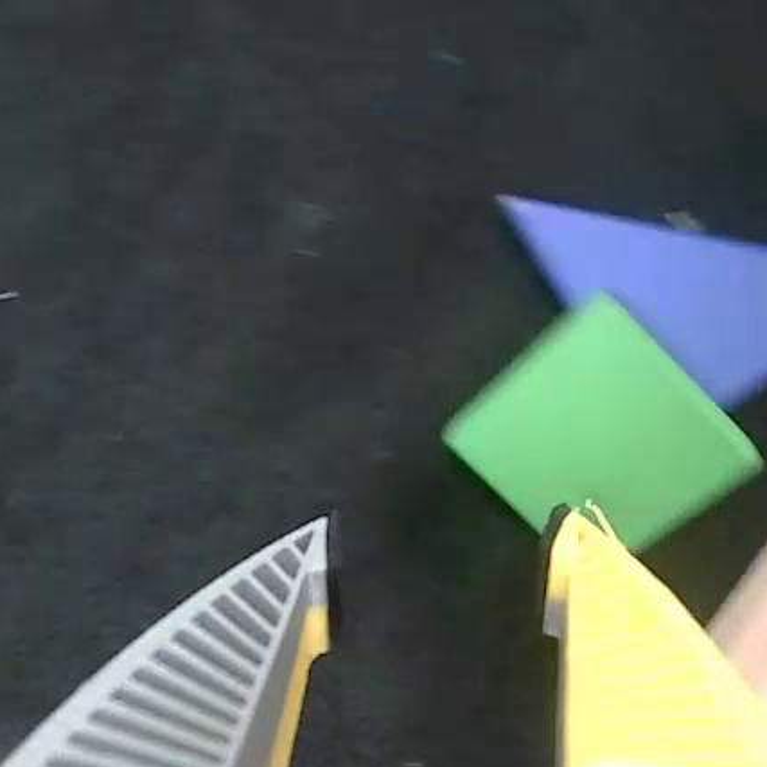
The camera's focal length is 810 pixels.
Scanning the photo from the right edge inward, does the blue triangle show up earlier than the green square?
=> yes
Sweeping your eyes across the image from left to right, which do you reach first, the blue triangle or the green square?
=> the green square
